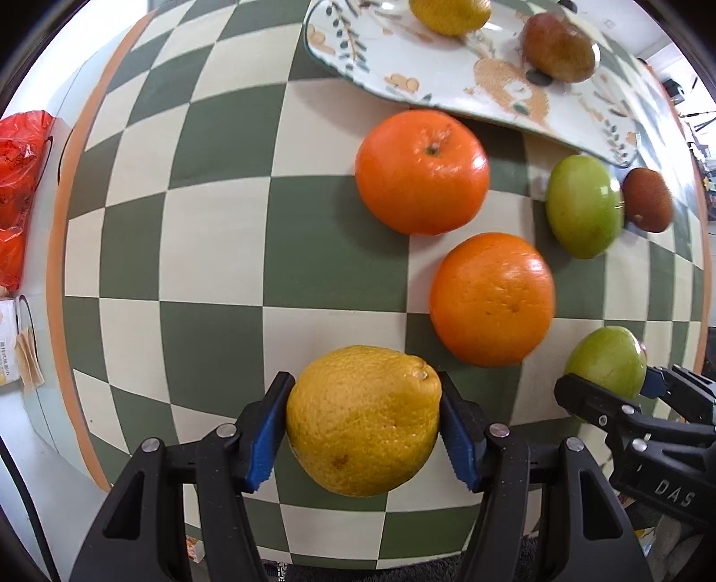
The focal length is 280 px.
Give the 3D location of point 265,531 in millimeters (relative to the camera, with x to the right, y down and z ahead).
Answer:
(-81, 193, 164)

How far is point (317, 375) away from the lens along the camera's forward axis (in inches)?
3.59

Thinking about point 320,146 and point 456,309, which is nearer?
point 456,309

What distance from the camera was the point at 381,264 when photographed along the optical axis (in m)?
0.145

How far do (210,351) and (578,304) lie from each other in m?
0.245

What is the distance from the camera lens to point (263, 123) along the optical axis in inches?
5.38

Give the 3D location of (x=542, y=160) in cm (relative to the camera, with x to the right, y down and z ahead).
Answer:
(12.4, -9.8, 13.7)

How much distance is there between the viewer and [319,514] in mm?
161

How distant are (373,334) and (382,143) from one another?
96 millimetres

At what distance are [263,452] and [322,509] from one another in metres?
0.139

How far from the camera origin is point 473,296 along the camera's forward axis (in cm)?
10.2

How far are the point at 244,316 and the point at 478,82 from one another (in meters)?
0.213

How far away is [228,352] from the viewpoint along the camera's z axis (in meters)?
0.150

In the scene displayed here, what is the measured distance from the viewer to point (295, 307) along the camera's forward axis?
0.483 feet

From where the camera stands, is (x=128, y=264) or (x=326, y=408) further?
(x=128, y=264)

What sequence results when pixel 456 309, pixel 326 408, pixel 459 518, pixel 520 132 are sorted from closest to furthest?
1. pixel 326 408
2. pixel 456 309
3. pixel 520 132
4. pixel 459 518

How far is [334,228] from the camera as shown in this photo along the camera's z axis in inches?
5.64
